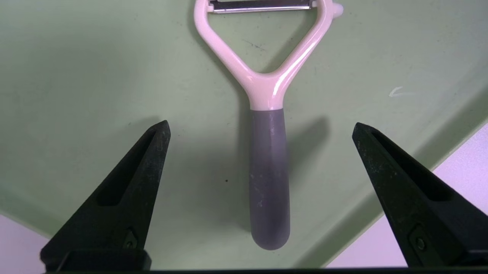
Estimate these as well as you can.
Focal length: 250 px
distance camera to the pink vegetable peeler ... 5.3 inches.
